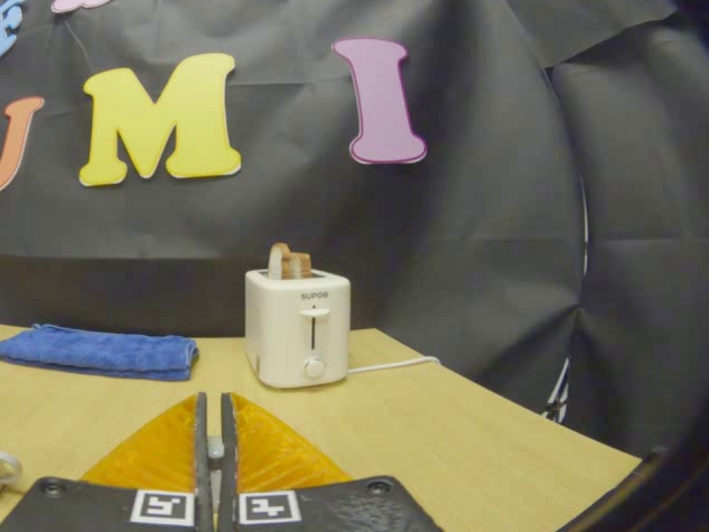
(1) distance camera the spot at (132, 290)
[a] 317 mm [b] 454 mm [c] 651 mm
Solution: [c] 651 mm
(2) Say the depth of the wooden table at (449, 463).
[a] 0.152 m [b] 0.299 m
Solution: [b] 0.299 m
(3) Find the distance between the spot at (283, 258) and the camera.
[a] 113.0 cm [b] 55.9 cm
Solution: [b] 55.9 cm
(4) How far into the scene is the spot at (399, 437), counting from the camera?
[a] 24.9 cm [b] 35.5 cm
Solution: [b] 35.5 cm
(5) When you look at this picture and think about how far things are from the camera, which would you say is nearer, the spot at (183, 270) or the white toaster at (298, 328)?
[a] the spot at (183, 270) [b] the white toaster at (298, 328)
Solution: [b] the white toaster at (298, 328)
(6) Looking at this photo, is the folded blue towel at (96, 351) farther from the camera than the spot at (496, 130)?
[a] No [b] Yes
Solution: [a] No
